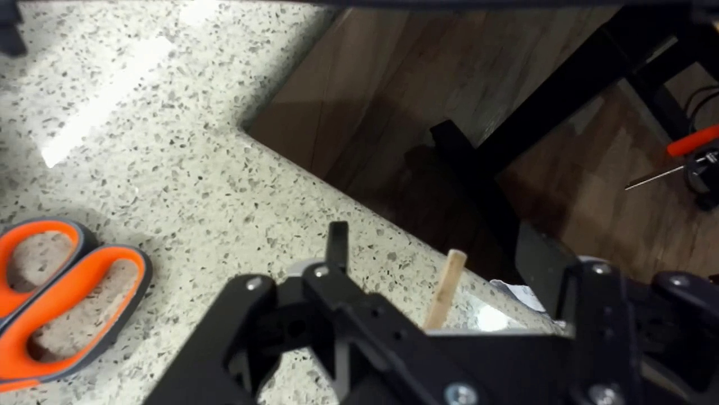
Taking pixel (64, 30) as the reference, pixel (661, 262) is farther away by one hundred seven centimetres.
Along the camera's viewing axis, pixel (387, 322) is nine centimetres out.
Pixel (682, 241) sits one hundred thirty-six centimetres from the camera.
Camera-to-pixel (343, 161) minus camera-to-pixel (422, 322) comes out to ninety-eight centimetres.
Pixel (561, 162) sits one hundred thirty-eight centimetres from the camera.
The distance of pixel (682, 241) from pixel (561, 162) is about forty-six centimetres.
